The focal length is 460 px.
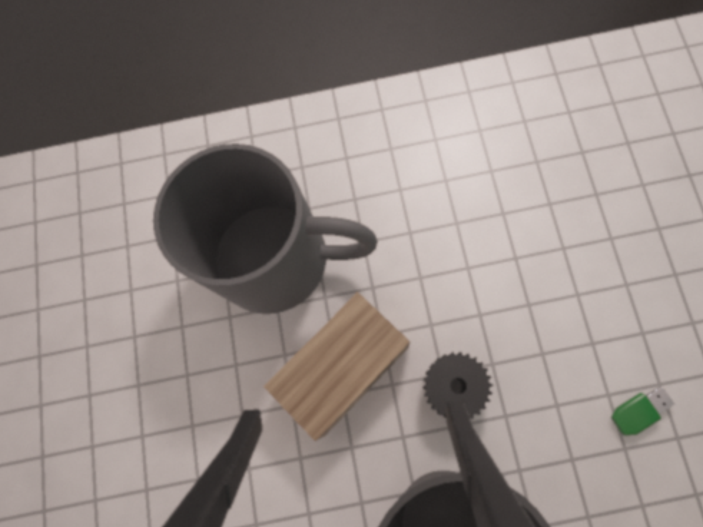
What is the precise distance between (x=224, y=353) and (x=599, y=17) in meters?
1.652

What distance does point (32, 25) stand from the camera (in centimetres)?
166.3

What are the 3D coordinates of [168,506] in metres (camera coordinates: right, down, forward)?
(-0.111, 0.149, 0.280)

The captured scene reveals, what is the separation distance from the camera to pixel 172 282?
1.056ft

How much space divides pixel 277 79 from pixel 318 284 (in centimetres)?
134.8

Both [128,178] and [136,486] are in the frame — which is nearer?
[136,486]

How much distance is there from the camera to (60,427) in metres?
0.301

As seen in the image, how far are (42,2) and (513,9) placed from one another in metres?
1.564

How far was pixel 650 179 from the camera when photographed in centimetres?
30.7

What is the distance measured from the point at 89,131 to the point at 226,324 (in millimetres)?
1483

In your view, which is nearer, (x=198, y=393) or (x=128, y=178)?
(x=198, y=393)

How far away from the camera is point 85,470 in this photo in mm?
292

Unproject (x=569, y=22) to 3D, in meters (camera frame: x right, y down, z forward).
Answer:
(0.683, -0.749, 1.459)

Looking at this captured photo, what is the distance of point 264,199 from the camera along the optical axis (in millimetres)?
315

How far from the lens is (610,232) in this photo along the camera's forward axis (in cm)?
29.9

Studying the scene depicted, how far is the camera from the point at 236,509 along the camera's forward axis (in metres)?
0.275
